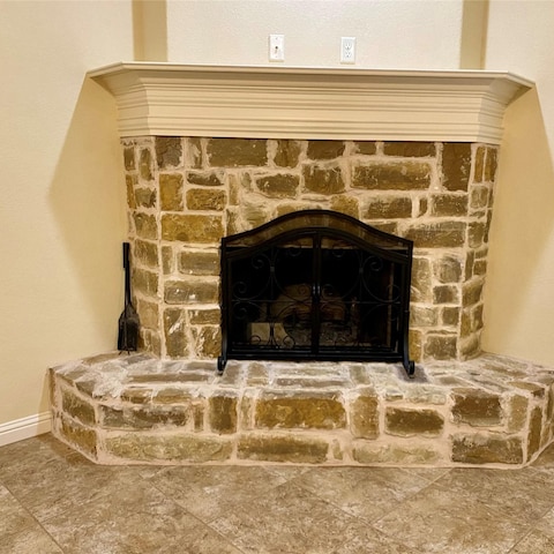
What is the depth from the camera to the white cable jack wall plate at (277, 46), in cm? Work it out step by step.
Edge pixels: (276, 34), (276, 61)
True span across the view ≈ 13.0 cm
Span in pixels = 61 − 34 = 27 px
Focal length ≈ 510 px
Distance = focal length × true span / span in pixels = 510 × 13.0 / 27 = 245.6 cm
